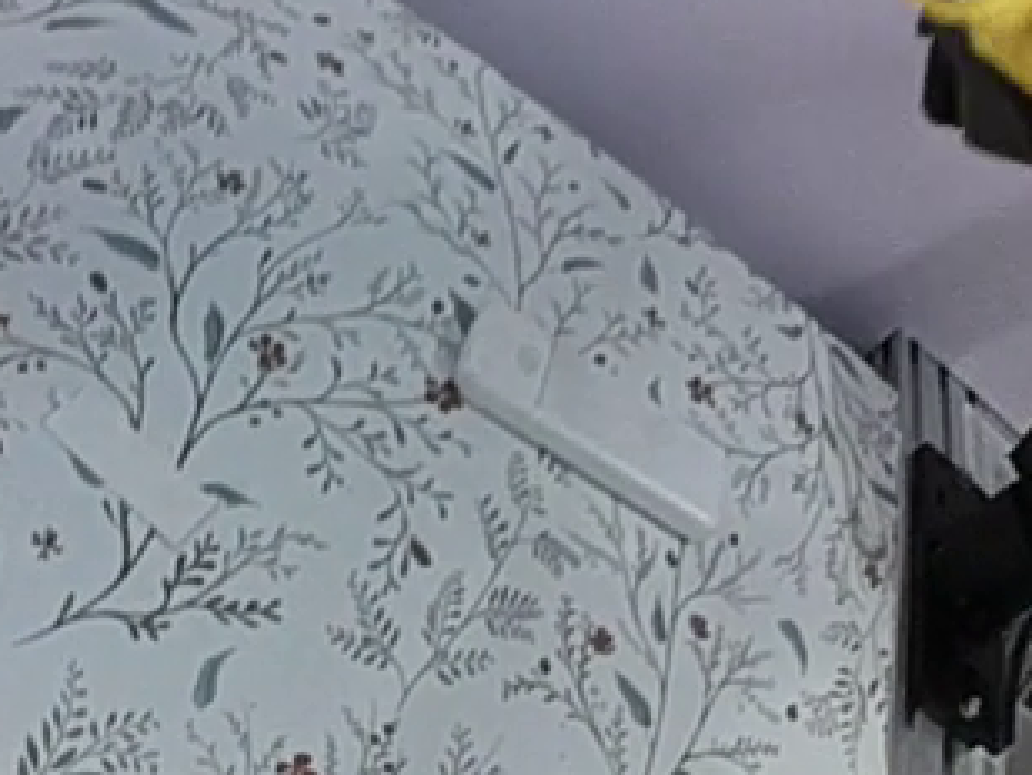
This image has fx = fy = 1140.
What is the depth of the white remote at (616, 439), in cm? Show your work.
True span ≈ 13.3 cm
Opposite edges: (466, 339), (722, 509)
Span in the image = sqrt((722 - 466)^2 + (509 - 339)^2) = 307 px
Distance from the camera = focal length * true span / span in the image = 1140 * 13.3 / 307 = 49.4 cm
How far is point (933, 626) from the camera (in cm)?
53.4
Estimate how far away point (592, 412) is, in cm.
47.1
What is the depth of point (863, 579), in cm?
53.9
